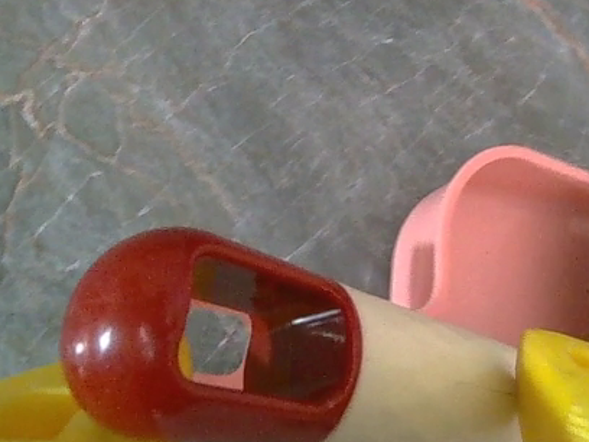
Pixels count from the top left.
In which lateral direction, left or right, does the brush at (x=441, y=369) sit relative to the gripper?
right
Find the depth of the brush at (x=441, y=369).
about 8.2cm
